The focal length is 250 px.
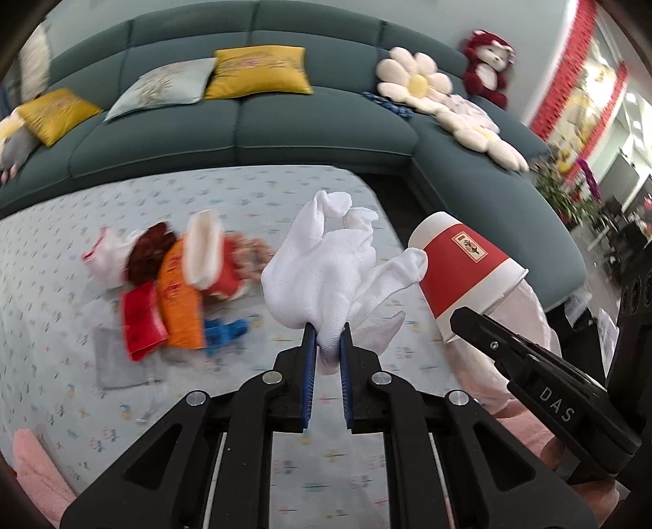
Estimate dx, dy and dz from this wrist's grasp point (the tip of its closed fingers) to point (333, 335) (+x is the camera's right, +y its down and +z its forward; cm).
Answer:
(0.3, -0.3, -2.0)

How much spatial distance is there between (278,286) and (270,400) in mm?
64

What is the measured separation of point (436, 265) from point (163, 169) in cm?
87.5

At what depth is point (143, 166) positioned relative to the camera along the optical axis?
63.3cm

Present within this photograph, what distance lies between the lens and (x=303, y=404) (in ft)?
0.234

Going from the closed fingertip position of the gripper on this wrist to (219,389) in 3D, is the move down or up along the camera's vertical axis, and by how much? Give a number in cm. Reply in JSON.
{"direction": "down", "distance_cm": 9.2}

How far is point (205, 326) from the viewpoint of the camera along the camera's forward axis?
0.242 metres

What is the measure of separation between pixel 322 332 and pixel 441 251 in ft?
0.372

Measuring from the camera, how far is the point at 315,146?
31.23 inches

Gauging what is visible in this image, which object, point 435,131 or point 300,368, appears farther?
point 435,131

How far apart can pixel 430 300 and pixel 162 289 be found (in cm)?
26.1

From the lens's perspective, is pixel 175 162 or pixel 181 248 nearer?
pixel 181 248

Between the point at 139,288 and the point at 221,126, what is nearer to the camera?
the point at 139,288

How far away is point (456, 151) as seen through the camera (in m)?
0.807

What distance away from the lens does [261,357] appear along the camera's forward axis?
246mm

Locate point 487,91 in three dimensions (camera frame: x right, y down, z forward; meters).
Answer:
(1.141, -1.235, 1.187)

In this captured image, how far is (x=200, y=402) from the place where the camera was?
6.3cm

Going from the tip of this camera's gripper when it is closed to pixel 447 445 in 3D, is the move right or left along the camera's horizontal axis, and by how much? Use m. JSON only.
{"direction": "right", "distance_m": 0.037}

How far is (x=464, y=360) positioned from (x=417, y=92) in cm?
143.6

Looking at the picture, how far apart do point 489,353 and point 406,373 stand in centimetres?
16.7

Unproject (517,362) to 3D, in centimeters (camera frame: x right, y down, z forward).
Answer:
(8.5, 4.4, 8.2)

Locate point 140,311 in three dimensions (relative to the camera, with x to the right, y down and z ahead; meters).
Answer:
(-0.211, 0.054, 0.224)

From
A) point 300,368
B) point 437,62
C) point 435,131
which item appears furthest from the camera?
point 437,62

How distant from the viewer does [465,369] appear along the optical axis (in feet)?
0.865

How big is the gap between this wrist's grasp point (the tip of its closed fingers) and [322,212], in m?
0.067

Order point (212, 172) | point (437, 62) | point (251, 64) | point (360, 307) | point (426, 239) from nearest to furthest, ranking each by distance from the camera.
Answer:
point (360, 307) < point (426, 239) < point (212, 172) < point (251, 64) < point (437, 62)

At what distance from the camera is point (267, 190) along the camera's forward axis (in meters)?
0.405
